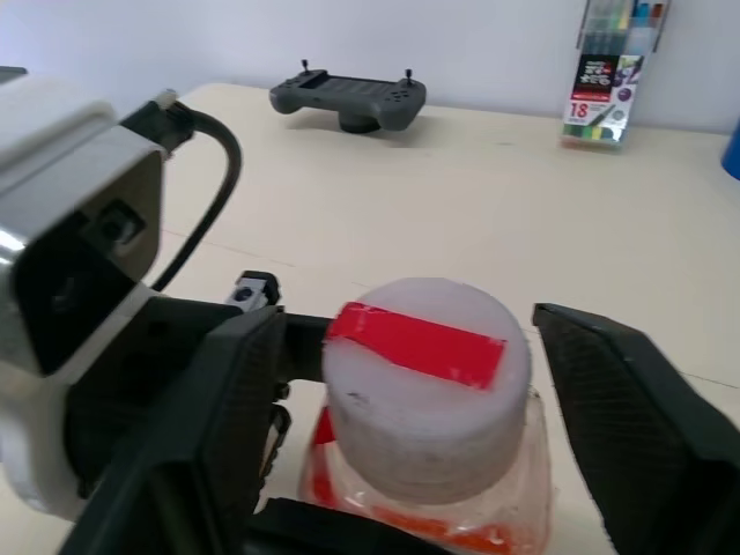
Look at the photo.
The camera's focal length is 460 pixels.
Prompt: Distance between the white-and-red cap at pixel column 426, row 371 and the spot at pixel column 515, row 424 please
Roughly is fine. Don't use digits.
Response: Two centimetres.

Prompt: Check which of the spot at pixel column 239, row 290 and the white-and-red cap at pixel column 426, row 371 is farther from the camera.
Response: The spot at pixel column 239, row 290.

Prompt: Distance of the spot at pixel column 417, row 474 from the lens? Roughly is fine. Don't use digits.
Response: Nine centimetres.

